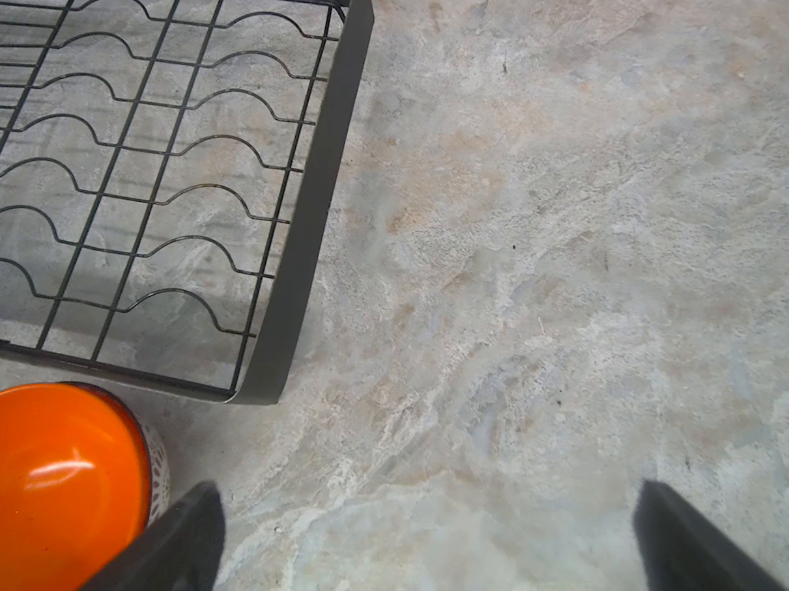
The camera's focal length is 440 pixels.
- depth to the plain orange bowl located at x=8, y=509: 22.8cm
- the plain orange bowl located at x=8, y=509 side relative to gripper (left/right): Left
